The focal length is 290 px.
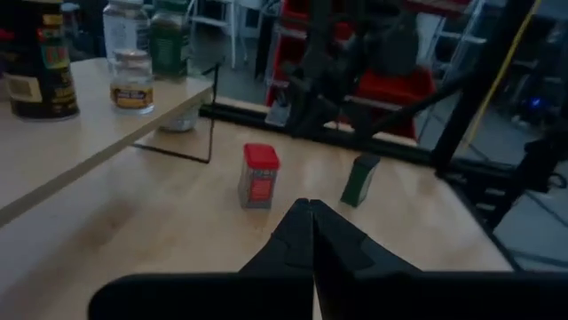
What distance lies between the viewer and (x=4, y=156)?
198 mm

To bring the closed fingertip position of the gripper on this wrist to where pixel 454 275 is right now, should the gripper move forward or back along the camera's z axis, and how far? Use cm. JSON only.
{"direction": "back", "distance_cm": 7.4}

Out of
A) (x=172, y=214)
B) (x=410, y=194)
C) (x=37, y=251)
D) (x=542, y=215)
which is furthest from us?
(x=542, y=215)

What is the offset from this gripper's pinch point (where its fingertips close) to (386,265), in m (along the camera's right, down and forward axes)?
(0.011, 0.002, -0.050)

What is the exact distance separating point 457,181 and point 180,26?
661 mm

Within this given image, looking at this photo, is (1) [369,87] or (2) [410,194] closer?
(2) [410,194]

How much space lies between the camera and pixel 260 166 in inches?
15.64

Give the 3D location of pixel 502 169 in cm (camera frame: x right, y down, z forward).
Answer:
(56.5, 1.8, 74.1)

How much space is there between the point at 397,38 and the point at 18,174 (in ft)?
1.352

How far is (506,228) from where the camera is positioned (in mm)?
2042

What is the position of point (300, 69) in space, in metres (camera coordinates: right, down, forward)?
(0.024, -0.150, 0.467)

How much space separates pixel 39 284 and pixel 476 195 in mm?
847

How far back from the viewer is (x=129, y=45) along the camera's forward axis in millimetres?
388

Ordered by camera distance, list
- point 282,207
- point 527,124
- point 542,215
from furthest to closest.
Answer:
point 527,124 → point 542,215 → point 282,207

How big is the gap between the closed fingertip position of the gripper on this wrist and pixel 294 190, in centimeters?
39.4

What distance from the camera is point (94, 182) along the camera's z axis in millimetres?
419

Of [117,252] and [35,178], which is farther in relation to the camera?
[117,252]

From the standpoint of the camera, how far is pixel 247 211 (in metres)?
0.429

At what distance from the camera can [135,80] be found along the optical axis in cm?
28.7

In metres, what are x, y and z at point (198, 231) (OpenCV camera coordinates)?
(-0.114, 0.090, 0.374)

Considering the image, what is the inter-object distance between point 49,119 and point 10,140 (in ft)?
0.130

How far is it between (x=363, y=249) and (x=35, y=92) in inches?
11.55

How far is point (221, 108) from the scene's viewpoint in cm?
73.5

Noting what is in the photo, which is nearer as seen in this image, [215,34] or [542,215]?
[542,215]

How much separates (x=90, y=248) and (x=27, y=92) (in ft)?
0.576

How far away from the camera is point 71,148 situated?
0.222m

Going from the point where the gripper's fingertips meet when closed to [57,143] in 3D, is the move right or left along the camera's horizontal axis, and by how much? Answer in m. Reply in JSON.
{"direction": "left", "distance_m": 0.191}
